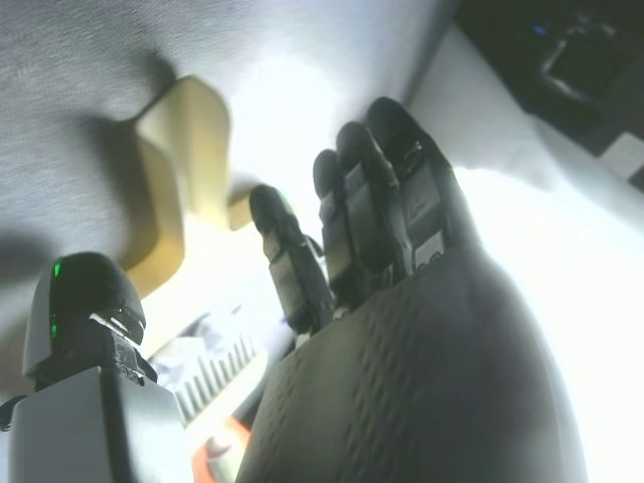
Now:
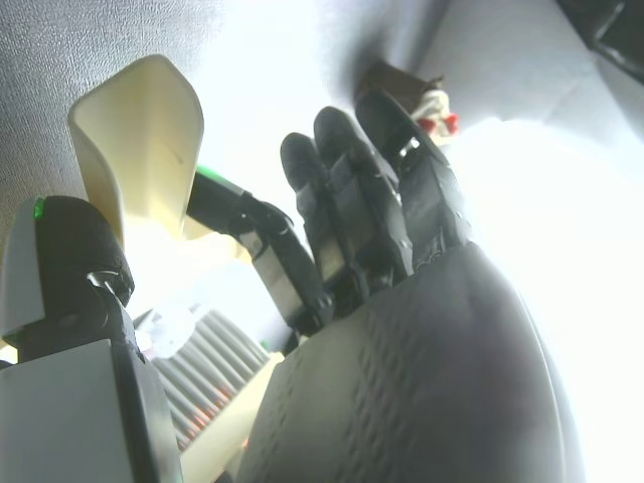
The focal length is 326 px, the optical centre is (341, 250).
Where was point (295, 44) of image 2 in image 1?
[319, 129]
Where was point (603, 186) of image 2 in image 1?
[548, 220]
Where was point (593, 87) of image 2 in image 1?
[535, 147]
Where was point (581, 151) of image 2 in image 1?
[529, 193]
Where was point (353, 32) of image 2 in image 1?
[357, 113]
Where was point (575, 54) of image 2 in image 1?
[520, 123]
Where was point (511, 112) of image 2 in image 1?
[475, 163]
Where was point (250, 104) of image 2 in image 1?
[286, 172]
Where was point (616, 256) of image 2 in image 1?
[564, 273]
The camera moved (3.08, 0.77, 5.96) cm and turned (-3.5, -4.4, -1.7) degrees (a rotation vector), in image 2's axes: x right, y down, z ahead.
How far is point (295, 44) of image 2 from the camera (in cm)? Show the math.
In image 1: (319, 129)
Lens distortion: small
With the camera's turn undone = (319, 129) rotated by (3.5, 4.4, 1.7) degrees = (348, 106)
Shift in y = 106 − 44 = 62 px
Pixels from centre = 106 − 250 = -144 px
Depth = (focal length × move down − pixels from centre × move ahead) / shift = (326 × 0.77 − (-144) × 5.96) / 62 = (251.02 − (-858.24)) / 62 = 1109.26 / 62 = 17.9 cm
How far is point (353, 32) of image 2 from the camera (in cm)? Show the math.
In image 1: (357, 113)
Lens distortion: small
With the camera's turn undone = (357, 113) rotated by (3.5, 4.4, 1.7) degrees = (388, 89)
Shift in y = 89 − 32 = 57 px
Pixels from centre = 89 − 250 = -161 px
Depth = (focal length × move down − pixels from centre × move ahead) / shift = (326 × 0.77 − (-161) × 5.96) / 57 = (251.02 − (-959.56)) / 57 = 1210.58 / 57 = 21.2 cm
